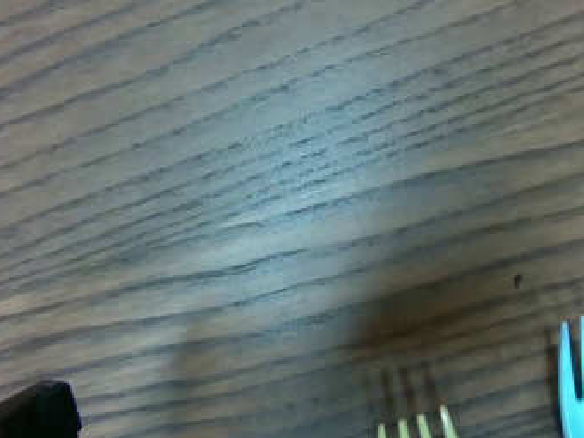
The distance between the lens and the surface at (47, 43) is 16 cm.
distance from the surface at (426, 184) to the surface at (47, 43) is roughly 11 cm
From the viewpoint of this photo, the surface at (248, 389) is 15 cm away.
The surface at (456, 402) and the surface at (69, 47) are 14 cm apart.
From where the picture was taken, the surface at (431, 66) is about 15 cm away.
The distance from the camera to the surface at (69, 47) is 16 cm.
